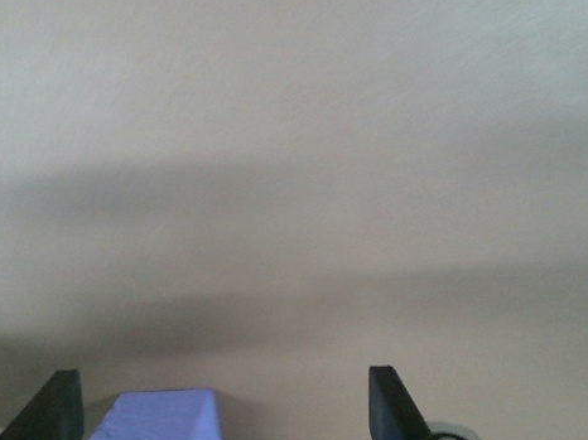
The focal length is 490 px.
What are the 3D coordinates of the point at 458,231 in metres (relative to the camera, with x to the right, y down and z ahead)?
(0.088, 0.006, 0.268)

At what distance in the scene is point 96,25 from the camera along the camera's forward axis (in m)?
0.254

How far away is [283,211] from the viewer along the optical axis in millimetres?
271

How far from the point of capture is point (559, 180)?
25.9 centimetres

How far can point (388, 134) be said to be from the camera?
0.259 metres

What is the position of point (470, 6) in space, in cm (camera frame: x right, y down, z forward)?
(8.7, -10.6, 24.3)

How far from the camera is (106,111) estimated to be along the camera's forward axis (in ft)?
0.867

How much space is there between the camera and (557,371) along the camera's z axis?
28.2cm

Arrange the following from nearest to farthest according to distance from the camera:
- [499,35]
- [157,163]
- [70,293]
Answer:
1. [499,35]
2. [157,163]
3. [70,293]

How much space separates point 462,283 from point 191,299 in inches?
6.01

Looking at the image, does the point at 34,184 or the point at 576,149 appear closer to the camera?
the point at 576,149

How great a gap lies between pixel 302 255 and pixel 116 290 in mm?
113

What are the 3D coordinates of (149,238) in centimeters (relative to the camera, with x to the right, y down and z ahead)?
(-8.4, 1.1, 27.9)

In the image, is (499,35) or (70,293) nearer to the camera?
(499,35)

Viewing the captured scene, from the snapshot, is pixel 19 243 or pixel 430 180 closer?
pixel 430 180

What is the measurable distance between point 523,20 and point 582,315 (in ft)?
0.520

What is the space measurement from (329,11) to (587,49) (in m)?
0.127

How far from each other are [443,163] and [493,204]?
35 millimetres

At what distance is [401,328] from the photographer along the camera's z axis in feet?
0.926

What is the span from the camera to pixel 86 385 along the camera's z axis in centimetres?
30.2

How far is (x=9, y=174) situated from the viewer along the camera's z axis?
275mm

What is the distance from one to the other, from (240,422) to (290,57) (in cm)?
21.7

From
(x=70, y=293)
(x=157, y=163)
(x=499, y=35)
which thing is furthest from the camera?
(x=70, y=293)
